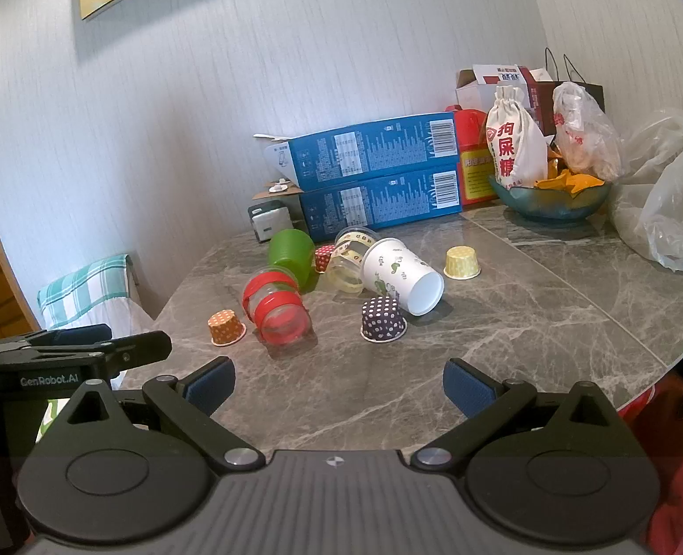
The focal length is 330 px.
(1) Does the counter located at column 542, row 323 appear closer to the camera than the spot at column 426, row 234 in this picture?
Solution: yes
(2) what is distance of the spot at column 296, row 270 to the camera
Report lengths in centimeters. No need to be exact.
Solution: around 46 cm
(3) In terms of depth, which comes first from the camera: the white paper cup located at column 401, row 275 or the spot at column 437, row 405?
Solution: the spot at column 437, row 405
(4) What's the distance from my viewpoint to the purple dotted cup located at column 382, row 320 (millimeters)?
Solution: around 321 mm
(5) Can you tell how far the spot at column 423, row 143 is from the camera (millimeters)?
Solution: around 559 mm
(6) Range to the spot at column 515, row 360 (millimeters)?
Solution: around 254 mm
